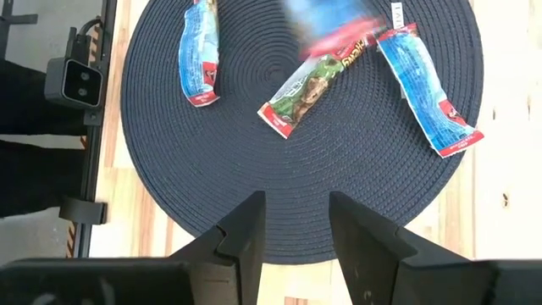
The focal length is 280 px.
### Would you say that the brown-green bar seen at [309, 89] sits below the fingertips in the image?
No.

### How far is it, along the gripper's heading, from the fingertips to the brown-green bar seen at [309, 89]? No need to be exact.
6 in forward.

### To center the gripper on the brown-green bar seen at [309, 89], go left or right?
Easy: right.

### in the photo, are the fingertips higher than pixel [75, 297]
Yes.

